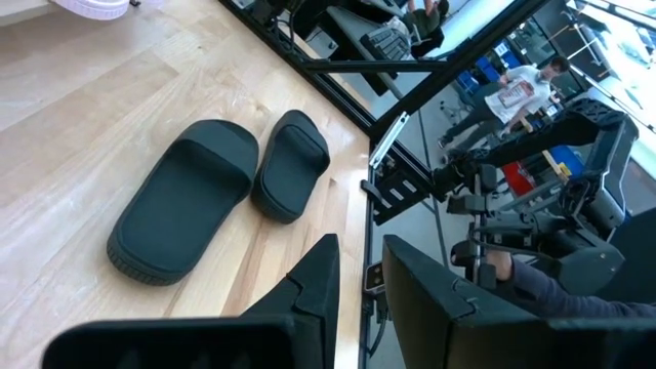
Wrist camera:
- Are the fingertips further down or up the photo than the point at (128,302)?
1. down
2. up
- 2
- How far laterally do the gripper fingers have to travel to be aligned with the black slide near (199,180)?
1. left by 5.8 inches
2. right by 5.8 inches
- 1
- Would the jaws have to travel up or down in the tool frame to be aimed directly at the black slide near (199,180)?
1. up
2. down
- 2
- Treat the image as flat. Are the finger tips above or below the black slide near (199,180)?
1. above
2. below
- 2
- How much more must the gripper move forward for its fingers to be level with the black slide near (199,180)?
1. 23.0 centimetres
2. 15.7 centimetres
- 1
